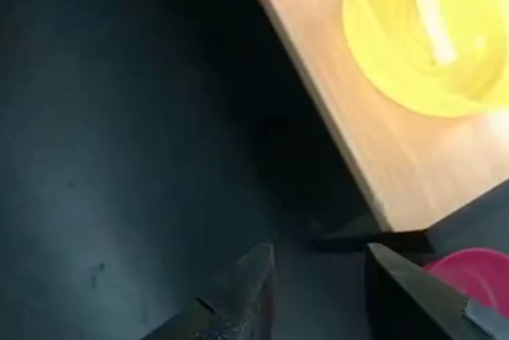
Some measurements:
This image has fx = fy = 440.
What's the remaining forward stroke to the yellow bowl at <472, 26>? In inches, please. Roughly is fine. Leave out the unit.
6
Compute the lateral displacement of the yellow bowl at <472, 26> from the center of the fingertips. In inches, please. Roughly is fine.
right 3
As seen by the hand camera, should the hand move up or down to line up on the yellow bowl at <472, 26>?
up
